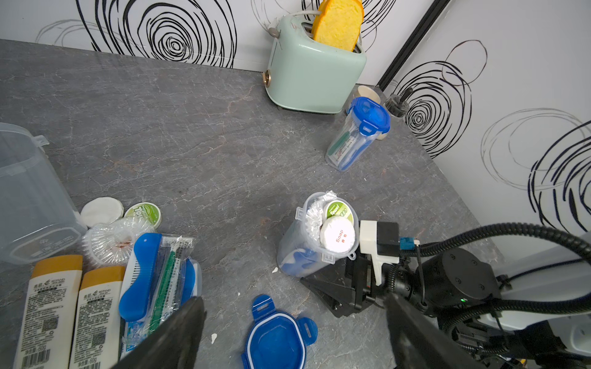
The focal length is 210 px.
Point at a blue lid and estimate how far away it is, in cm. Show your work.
Position in the image: (372, 116)
Endpoints: (358, 97), (380, 131)
Size in the image = sqrt((380 - 358)**2 + (131 - 97)**2) = 40 px
Actual size ~ 8.3 cm
Depth = focal length * actual size / size in the image = 210 * 8.3 / 40 = 43.6 cm
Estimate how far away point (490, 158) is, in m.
0.607
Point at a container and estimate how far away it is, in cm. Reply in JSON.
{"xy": [54, 229], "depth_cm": 22.8}
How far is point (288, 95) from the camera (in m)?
0.513
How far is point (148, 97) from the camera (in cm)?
42.8
